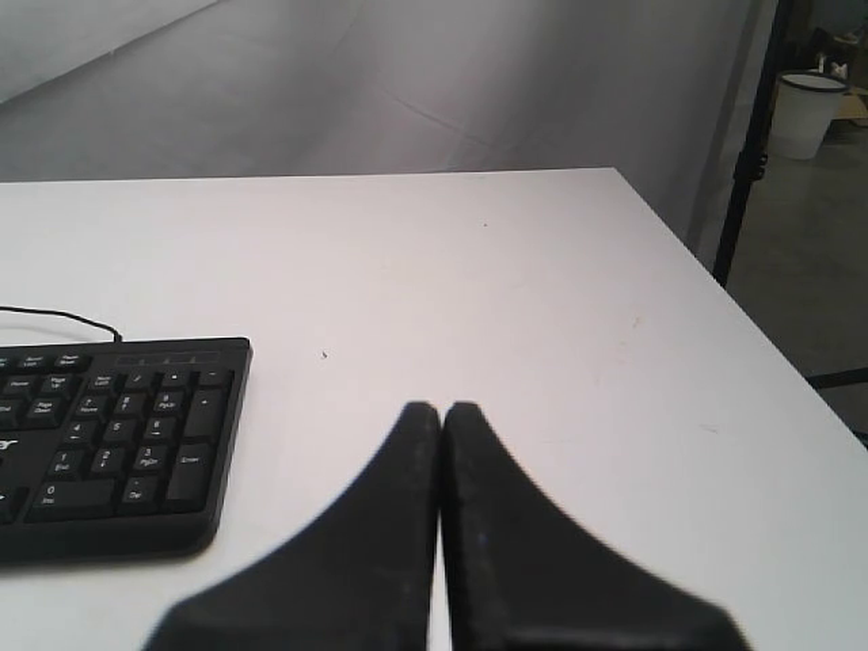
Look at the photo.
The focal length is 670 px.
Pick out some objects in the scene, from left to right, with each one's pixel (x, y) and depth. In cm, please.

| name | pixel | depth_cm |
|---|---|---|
| black keyboard | [109, 450] | 32.6 |
| white trash bin | [807, 103] | 240.2 |

